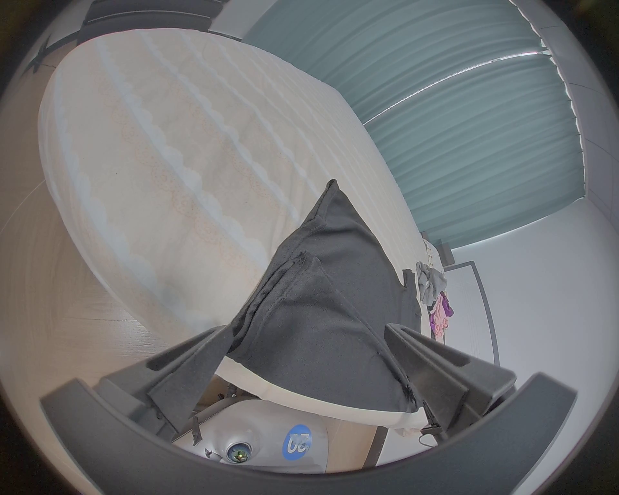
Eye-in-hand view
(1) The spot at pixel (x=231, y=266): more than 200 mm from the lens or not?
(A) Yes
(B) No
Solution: (B) No
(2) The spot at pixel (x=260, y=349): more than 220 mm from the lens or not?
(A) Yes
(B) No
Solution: (B) No
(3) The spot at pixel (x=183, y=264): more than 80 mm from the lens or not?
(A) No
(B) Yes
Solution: (B) Yes
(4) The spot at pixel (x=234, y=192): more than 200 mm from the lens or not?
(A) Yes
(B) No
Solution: (B) No
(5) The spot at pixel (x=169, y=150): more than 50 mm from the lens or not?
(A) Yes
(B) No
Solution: (A) Yes
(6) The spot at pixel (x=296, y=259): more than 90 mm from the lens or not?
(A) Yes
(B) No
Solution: (A) Yes
